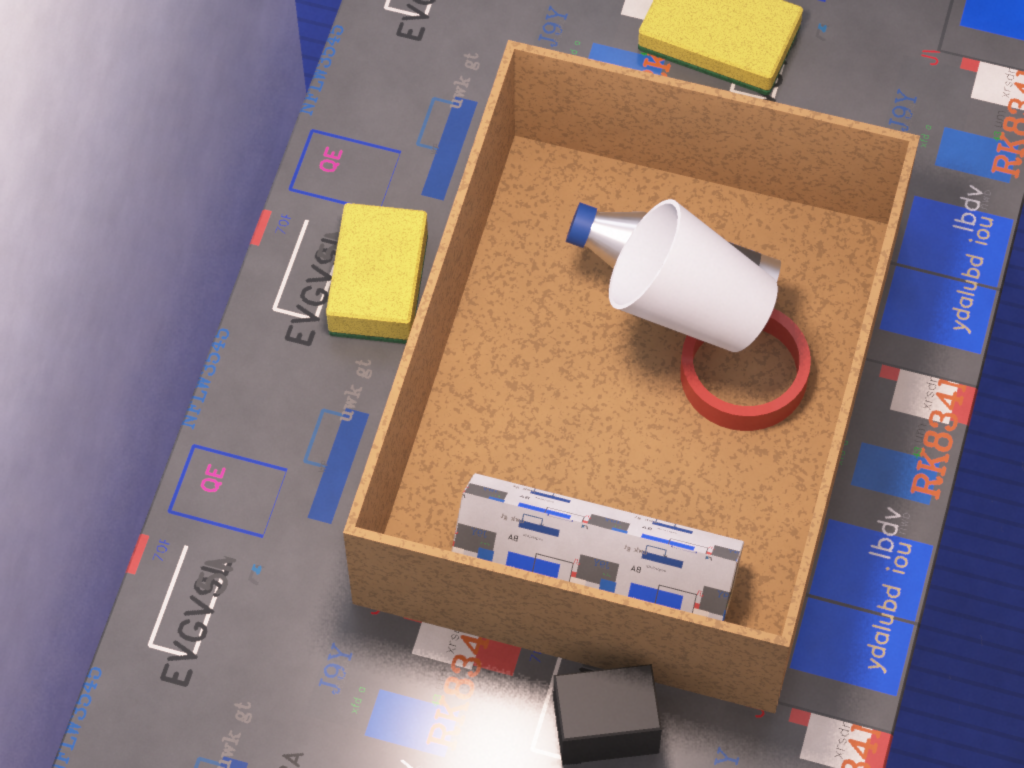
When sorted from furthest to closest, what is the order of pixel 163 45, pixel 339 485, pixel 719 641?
pixel 163 45 > pixel 339 485 > pixel 719 641

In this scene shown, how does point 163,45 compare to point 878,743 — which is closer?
point 878,743

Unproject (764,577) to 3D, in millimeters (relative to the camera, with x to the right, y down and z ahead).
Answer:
(175, 134, 2066)

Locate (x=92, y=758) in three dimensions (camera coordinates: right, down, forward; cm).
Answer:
(-28.3, 25.3, 201.1)

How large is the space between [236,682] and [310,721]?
2.31 inches

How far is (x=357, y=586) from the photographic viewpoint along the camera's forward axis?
6.663ft

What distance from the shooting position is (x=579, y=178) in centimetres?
221.3

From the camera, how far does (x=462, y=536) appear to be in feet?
6.70

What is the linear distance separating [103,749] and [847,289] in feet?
2.06

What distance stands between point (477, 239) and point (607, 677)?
366 mm

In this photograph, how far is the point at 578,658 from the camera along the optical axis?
203.5cm

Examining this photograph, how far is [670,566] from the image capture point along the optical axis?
2019mm

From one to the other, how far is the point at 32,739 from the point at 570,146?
2.479 feet

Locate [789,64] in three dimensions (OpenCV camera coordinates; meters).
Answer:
(0.210, -0.242, 2.262)

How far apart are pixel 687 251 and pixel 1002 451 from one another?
94.9 centimetres

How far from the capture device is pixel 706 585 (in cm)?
201.8

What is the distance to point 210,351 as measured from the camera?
84.75 inches

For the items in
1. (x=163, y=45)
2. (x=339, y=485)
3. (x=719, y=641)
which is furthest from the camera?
(x=163, y=45)

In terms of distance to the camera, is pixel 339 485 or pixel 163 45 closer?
pixel 339 485

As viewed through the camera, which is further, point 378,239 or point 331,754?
point 378,239

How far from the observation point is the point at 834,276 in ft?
7.13

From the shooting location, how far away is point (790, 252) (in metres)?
2.18

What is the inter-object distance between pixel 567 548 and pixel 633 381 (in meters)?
0.16
